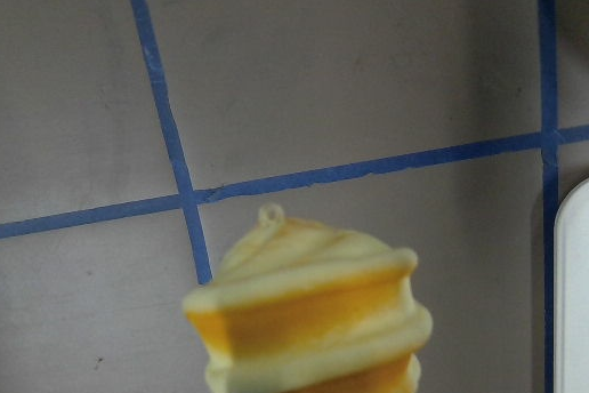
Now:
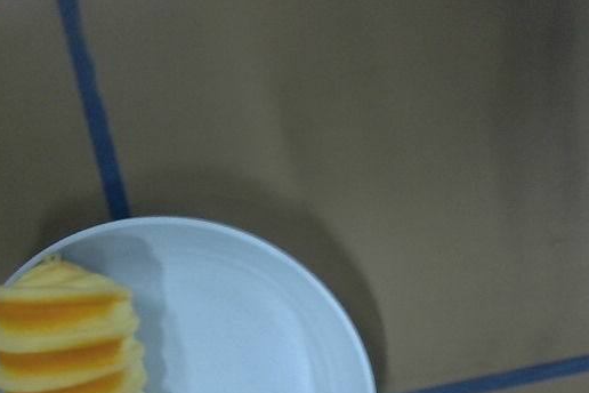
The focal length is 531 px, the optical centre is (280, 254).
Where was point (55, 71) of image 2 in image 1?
out of view
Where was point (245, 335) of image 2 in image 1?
out of view
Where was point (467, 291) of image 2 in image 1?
[48, 142]
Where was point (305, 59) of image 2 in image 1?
out of view
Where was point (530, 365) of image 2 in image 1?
[108, 203]
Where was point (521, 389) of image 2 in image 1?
[104, 223]
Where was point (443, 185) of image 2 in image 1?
[14, 53]
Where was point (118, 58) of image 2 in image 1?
out of view
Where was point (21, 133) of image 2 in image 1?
out of view
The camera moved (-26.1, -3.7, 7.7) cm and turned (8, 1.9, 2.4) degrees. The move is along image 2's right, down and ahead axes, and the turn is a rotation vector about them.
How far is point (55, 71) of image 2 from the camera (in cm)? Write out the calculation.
Match in image 1: out of view, so can't triangulate
Depth by eye ≈ 24.7 cm
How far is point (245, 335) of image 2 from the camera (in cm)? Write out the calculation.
Match in image 1: out of view, so can't triangulate
Depth by eye ≈ 27.1 cm
